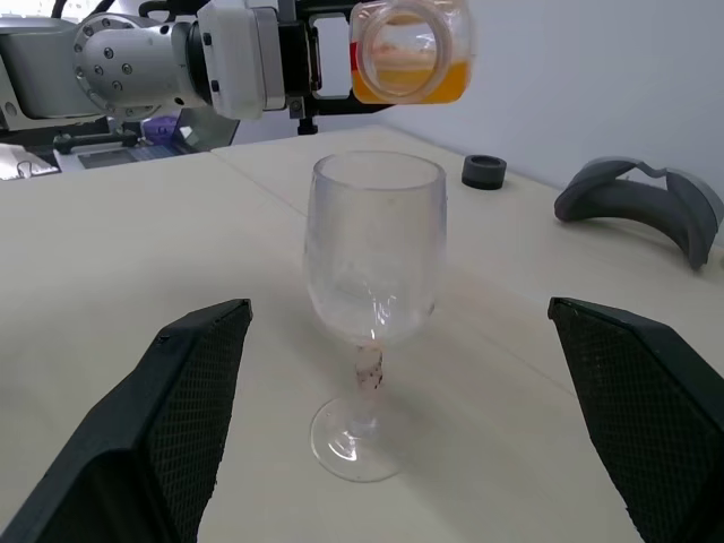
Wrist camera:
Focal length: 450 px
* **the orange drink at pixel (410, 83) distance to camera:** 19 cm
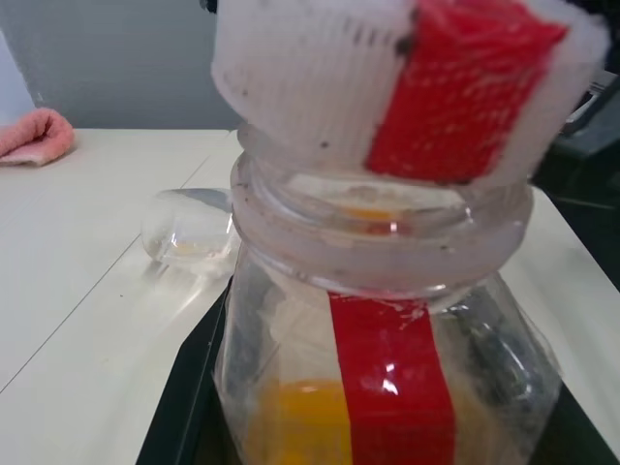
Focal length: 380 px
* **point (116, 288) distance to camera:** 30 cm
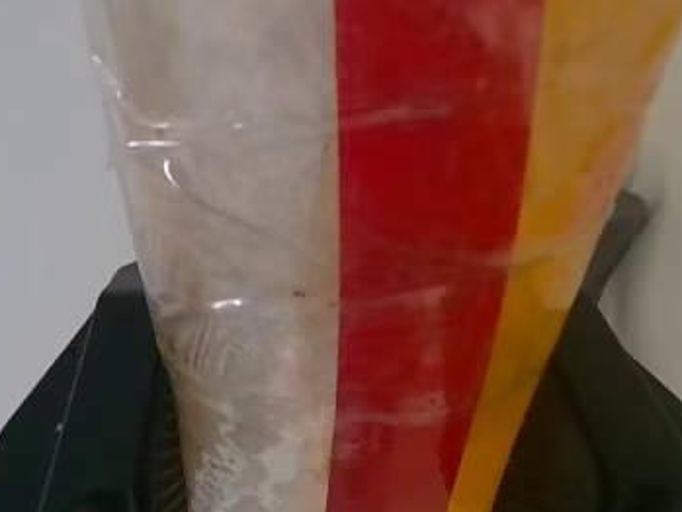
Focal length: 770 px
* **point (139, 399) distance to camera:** 6 cm
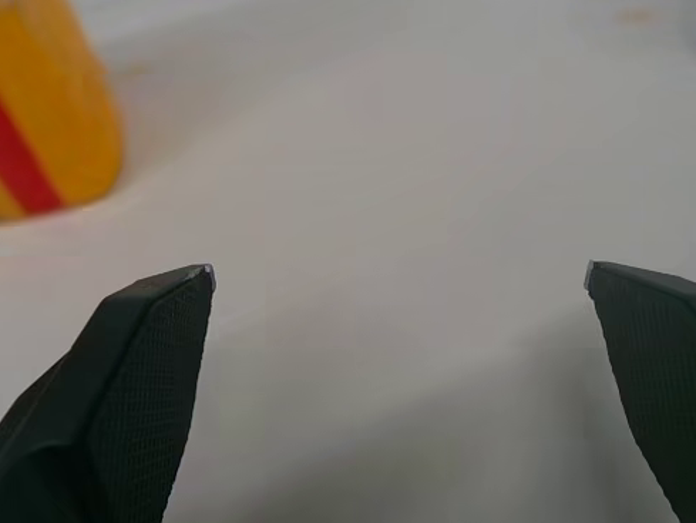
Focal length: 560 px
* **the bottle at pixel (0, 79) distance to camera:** 13 cm
